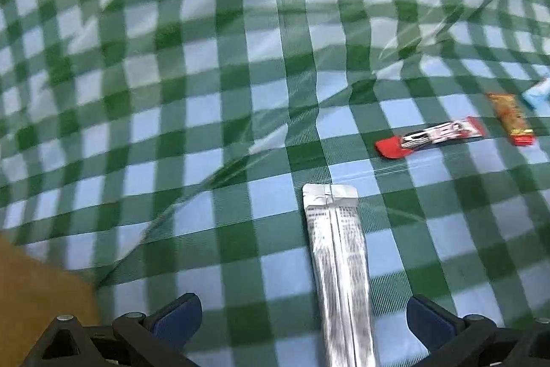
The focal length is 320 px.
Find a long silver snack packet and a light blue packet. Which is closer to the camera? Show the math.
Long silver snack packet: pixel (343, 280), depth ≈ 19.0 cm
Light blue packet: pixel (539, 92), depth ≈ 26.3 cm
Compare the depths: 19.0 < 26.3
Closer to the camera: long silver snack packet
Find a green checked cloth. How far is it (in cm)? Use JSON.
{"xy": [230, 115], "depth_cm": 25.3}
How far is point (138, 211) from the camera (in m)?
0.226
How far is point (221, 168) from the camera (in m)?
0.235
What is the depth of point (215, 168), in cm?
23.6
